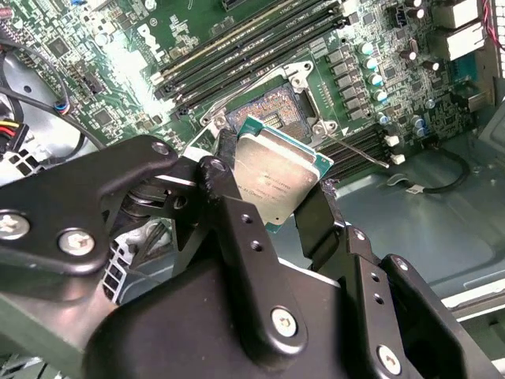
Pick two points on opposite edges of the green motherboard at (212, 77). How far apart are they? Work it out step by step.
Actual size ≈ 32.5 cm
Edges: (64, 77), (476, 77)
Size in pixels = 476 - 64 = 412 px
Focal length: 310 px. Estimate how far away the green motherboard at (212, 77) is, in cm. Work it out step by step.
Depth = focal length * actual size / size in pixels = 310 * 32.5 / 412 = 24.5 cm
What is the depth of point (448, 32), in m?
0.214
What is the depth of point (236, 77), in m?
0.247
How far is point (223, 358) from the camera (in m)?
0.058
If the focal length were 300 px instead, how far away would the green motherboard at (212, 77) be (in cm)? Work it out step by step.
Depth = focal length * actual size / size in pixels = 300 * 32.5 / 412 = 23.7 cm
